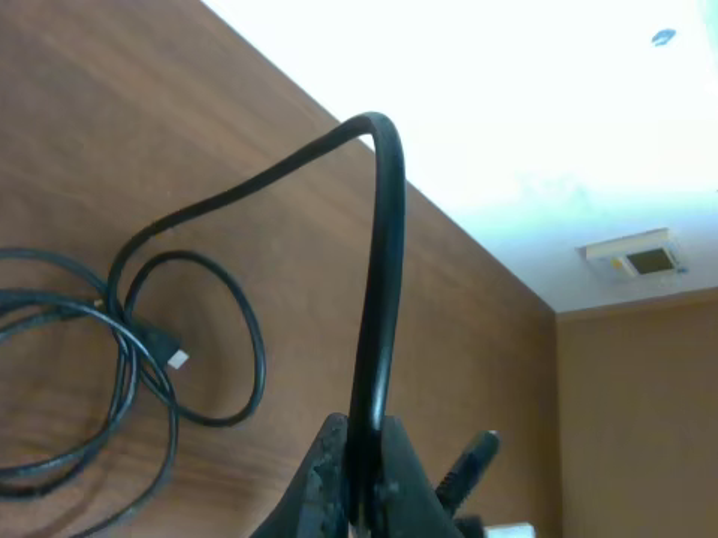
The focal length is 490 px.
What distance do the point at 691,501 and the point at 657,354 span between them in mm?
243

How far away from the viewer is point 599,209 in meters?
0.691

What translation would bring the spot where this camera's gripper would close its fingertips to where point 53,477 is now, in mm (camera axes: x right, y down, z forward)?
(-194, 98, 213)

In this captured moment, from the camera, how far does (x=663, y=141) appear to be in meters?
0.558

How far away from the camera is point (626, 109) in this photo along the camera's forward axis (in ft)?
1.721

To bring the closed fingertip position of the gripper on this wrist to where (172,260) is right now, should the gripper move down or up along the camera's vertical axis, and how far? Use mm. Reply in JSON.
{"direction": "up", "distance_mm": 41}

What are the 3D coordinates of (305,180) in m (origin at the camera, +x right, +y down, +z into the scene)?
(-0.058, -0.098, 0.536)

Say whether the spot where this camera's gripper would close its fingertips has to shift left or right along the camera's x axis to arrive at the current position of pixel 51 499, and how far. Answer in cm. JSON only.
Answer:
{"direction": "left", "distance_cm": 19.3}

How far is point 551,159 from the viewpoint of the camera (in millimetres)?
609

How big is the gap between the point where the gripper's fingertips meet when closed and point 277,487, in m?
0.373

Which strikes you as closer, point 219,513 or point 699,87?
point 219,513

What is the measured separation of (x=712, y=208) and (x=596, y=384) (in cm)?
40.4

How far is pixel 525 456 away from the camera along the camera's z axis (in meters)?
0.778

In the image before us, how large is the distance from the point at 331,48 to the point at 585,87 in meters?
0.271

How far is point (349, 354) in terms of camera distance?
52.8cm

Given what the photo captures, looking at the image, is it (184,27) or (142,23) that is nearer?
(142,23)

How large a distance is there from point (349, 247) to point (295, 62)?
0.211 m

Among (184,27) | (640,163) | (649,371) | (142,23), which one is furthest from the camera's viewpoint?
(649,371)

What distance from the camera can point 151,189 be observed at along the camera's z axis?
401mm

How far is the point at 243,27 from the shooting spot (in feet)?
1.636

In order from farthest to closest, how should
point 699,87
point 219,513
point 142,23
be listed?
point 699,87 > point 142,23 > point 219,513

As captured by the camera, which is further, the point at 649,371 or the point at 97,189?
the point at 649,371

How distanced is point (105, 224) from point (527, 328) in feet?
2.426

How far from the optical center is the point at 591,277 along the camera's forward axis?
0.869 meters

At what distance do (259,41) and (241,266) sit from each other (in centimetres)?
24.5

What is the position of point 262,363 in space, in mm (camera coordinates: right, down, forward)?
(-86, 85, 438)

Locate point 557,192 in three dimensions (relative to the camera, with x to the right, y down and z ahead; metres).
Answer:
(0.275, -0.107, 0.665)
